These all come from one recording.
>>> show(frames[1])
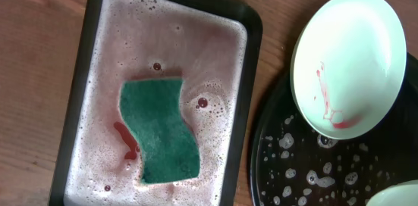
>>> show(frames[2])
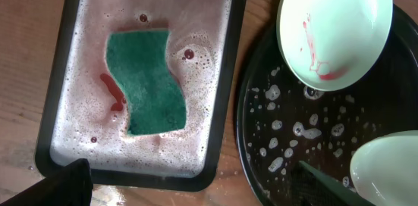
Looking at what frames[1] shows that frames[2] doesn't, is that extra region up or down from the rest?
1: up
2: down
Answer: 1
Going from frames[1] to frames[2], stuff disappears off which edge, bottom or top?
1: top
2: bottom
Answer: 1
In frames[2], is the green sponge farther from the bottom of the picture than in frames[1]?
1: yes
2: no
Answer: 1
